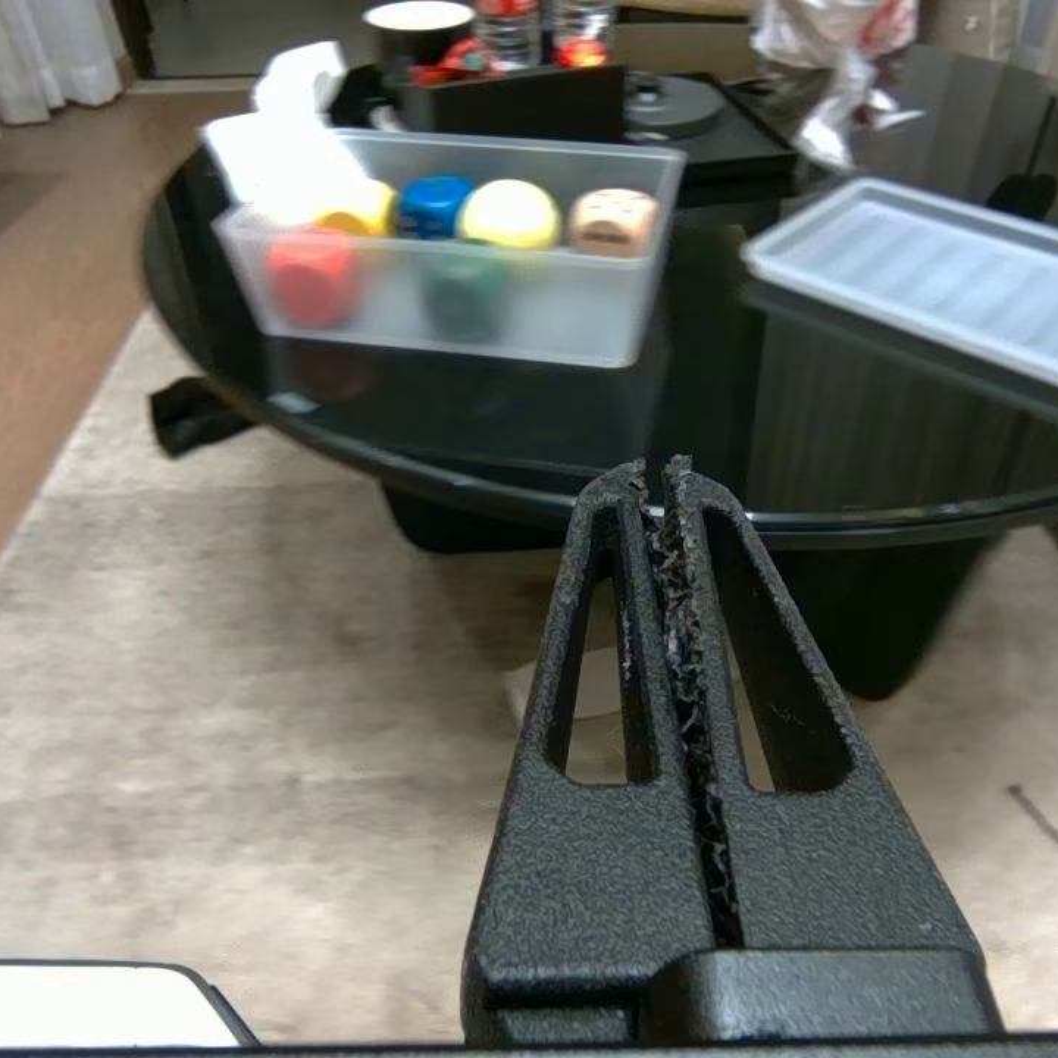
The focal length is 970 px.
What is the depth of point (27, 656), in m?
0.955
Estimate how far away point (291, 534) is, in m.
1.088
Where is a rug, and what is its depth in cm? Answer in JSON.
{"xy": [190, 773], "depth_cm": 85.3}
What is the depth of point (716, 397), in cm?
56.8
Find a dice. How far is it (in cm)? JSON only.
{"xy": [614, 215], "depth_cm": 62.6}
